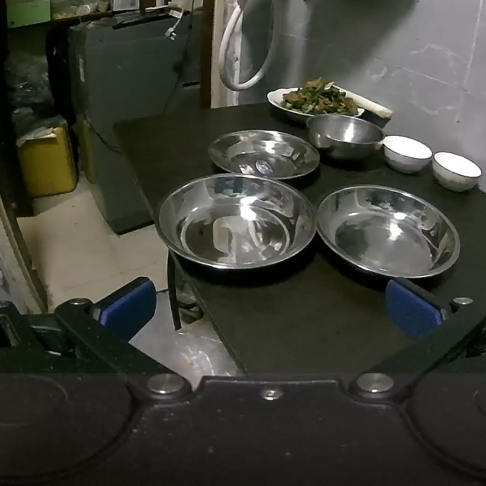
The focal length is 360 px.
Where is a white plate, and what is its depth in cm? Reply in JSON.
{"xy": [276, 97], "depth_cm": 72.7}
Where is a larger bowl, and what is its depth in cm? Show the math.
Pixel: (273, 155)
Opposite edges: (209, 145), (319, 161)
Apparent span = sqrt((319 - 209)^2 + (161 - 145)^2) = 111 px
Actual span: about 16.0 cm
Depth = focal length * actual span / apparent span = 360 * 16.0 / 111 = 51.9 cm
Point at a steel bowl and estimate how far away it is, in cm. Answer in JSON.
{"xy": [385, 230], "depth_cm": 39.4}
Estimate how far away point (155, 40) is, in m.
1.129
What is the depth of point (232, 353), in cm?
25.8
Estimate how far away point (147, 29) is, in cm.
109.3
